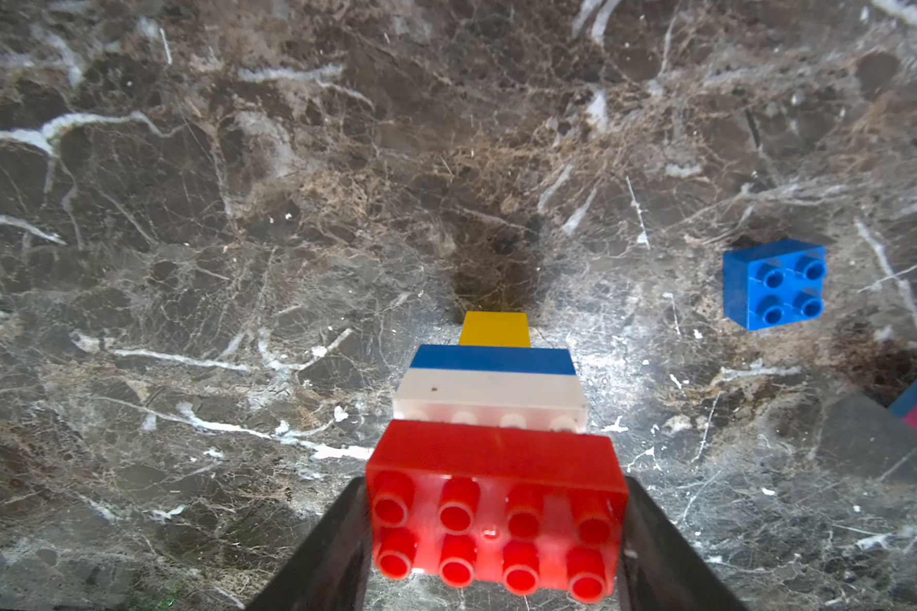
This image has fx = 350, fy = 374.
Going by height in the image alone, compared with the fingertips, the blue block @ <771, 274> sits higher.
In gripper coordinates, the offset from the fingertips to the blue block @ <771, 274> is 122 mm to the right, 30 mm up and 78 mm forward.
